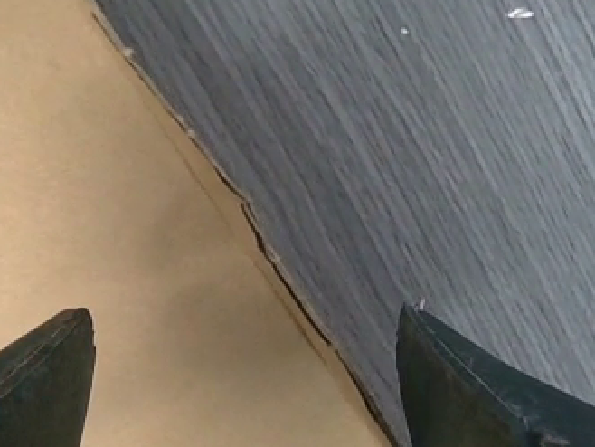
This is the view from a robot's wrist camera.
In camera coordinates, the spot at pixel (377,13) has a depth of 6.8 inches.
The spot at pixel (174,440) appears at a camera distance of 7.5 inches.
The distance of the spot at pixel (179,266) from the spot at pixel (302,279) is about 1.3 inches.
In this image, the depth of the spot at pixel (114,151) is roughly 6.8 inches.
The spot at pixel (366,371) sits 7.5 inches from the camera.
The spot at pixel (179,266) has a depth from the camera of 7.1 inches.
